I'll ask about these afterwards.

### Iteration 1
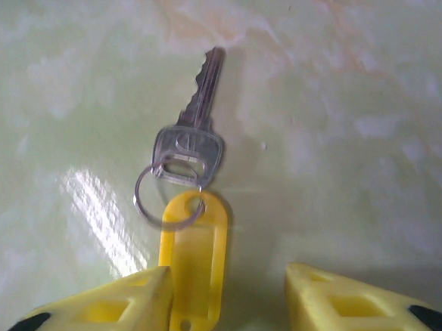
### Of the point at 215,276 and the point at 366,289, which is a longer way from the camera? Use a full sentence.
As for the point at 215,276 and the point at 366,289, the farther away is the point at 215,276.


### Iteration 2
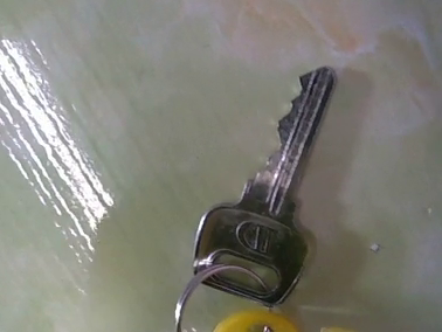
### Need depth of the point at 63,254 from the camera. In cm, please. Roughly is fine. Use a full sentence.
The range from the camera to the point at 63,254 is 10 centimeters.

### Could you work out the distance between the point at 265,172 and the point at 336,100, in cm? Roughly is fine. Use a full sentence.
The point at 265,172 and the point at 336,100 are 2 centimeters apart.

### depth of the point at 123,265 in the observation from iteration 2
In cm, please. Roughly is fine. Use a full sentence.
Along the camera's viewing axis, the point at 123,265 in the observation from iteration 2 is 10 centimeters out.

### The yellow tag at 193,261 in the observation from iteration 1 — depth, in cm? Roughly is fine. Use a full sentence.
The yellow tag at 193,261 in the observation from iteration 1 has a depth from the camera of 10 centimeters.

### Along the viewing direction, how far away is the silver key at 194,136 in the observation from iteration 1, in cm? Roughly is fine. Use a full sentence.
Seen from the camera, the silver key at 194,136 in the observation from iteration 1 lies at a depth of 11 centimeters.

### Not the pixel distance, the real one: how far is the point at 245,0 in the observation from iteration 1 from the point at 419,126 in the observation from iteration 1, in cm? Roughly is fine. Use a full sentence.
Measured in 3D, the distance from the point at 245,0 in the observation from iteration 1 to the point at 419,126 in the observation from iteration 1 is 8 centimeters.

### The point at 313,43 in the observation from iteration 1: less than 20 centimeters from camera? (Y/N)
Y.

